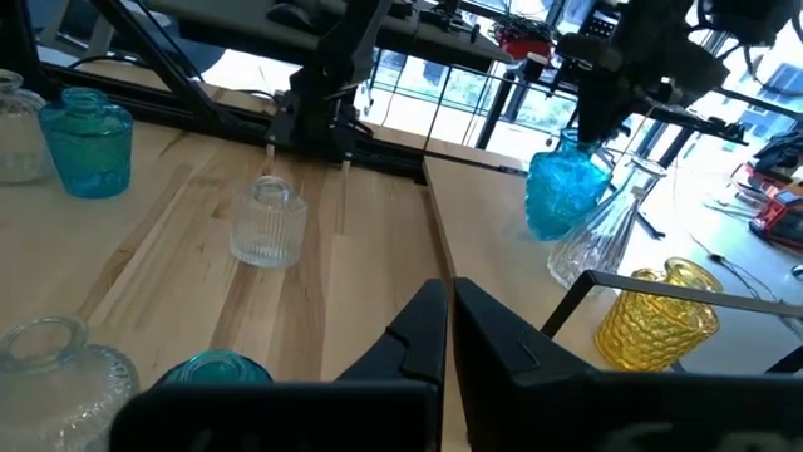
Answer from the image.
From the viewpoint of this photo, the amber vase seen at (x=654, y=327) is 0.331 m away.
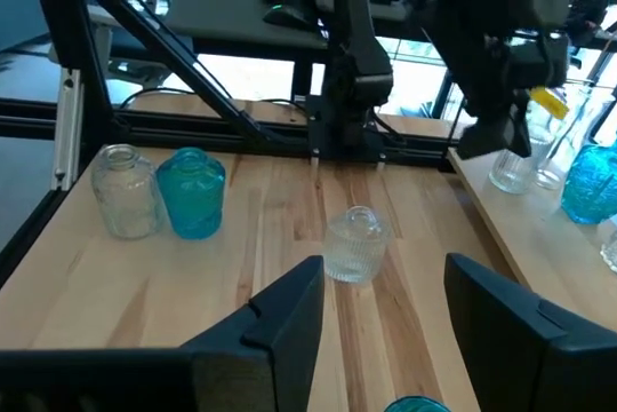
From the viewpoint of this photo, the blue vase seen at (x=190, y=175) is 0.382 m away.
